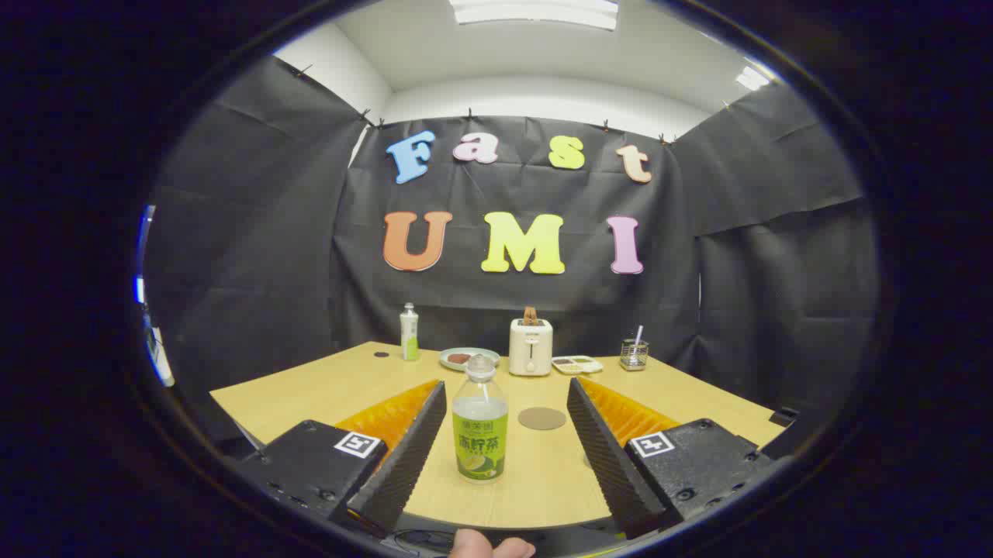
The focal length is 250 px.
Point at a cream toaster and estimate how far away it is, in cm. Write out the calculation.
Pixel: (531, 347)
Edge pixels: (508, 341), (553, 343)
Span in pixels = √((553 - 508)² + (343 - 341)²) = 45 px
Physical span ≈ 12.5 cm
Distance = focal length · physical span / span in pixels = 250 · 12.5 / 45 = 69.4 cm
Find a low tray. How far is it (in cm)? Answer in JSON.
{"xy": [578, 363], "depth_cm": 74.7}
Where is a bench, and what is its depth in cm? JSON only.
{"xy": [309, 396], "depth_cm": 34.7}
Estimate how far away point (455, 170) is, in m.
1.075
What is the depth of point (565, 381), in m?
0.623
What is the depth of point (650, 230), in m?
1.012
